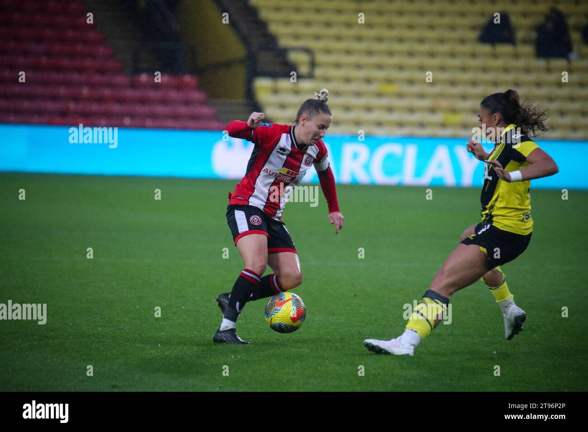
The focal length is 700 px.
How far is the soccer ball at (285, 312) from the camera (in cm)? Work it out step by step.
Opposite edges: (264, 312), (306, 312)
Actual span: about 30.4 cm
Apparent span = 306 - 264 = 42 px
Depth = focal length * actual span / apparent span = 700 * 30.4 / 42 = 506.7 cm
